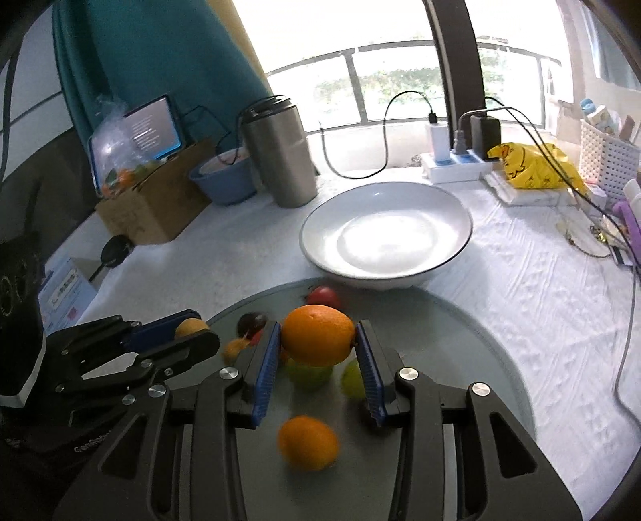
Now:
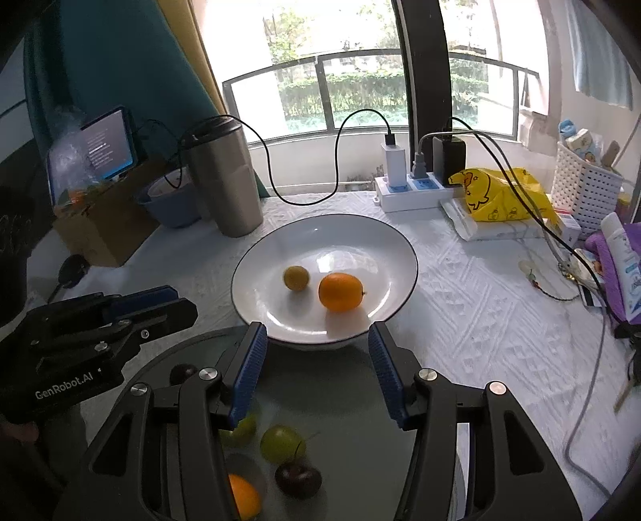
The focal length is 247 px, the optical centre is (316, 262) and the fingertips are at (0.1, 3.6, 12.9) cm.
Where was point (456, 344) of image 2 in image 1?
[510, 286]
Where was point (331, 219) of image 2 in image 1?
[386, 186]
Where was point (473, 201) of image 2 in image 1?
[511, 171]
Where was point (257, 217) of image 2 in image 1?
[312, 189]
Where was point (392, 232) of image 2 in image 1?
[444, 194]
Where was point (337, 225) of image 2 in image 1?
[393, 191]
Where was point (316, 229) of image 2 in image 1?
[374, 194]
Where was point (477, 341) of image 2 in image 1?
[528, 285]
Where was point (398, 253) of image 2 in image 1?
[451, 212]
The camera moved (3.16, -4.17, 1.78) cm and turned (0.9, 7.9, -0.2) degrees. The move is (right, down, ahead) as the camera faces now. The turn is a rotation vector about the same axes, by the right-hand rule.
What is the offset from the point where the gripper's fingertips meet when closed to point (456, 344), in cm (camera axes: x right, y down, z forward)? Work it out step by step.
Same point in image 1: (510, 286)
Lens distortion: too large to triangulate
Estimated depth: about 17.0 cm
Right of the camera: about 11.4 cm
Down from the camera: about 6.7 cm
Offset = (right, down, depth) - fingertips = (11.4, 6.7, 17.0) - (0.1, 3.6, 12.9) = (11.3, 3.1, 4.1) cm
Would the fingertips close on that exact spot? no
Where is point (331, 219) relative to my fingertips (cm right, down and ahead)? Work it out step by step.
Same point in image 1: (386, 186)
Lens distortion: too large to triangulate
Estimated depth: about 29.5 cm
Right of the camera = (x - centre x) * depth / focal length = (331 - 316) * 29.5 / 247 = 1.8 cm
Down from the camera = (y - centre y) * depth / focal length = (219 - 262) * 29.5 / 247 = -5.1 cm
Offset = (right, down, depth) - fingertips = (1.8, -5.1, 29.5) - (0.1, 3.6, 12.9) = (1.7, -8.7, 16.6) cm
Would the fingertips close on that exact spot? no
